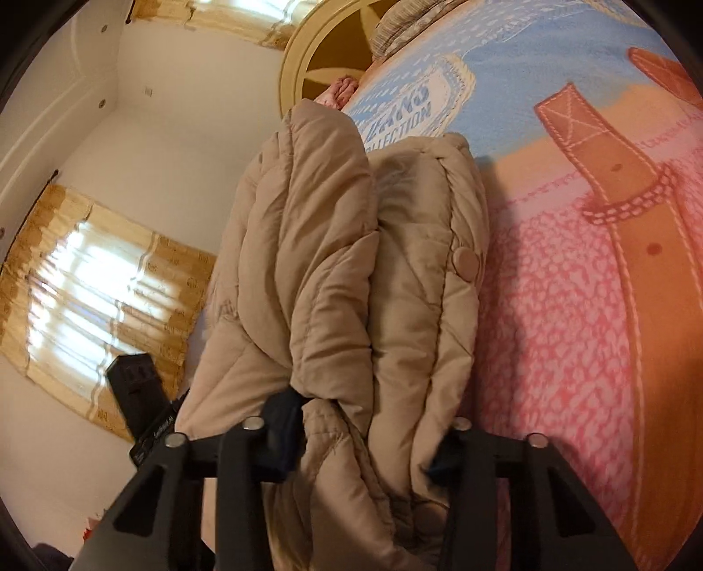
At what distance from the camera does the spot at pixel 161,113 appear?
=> 154.9 centimeters
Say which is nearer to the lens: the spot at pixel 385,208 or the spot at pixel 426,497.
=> the spot at pixel 426,497
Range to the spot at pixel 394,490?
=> 7.5 centimeters
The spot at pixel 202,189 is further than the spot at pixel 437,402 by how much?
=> 181.2 centimeters
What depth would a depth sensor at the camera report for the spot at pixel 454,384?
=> 8.6 centimeters
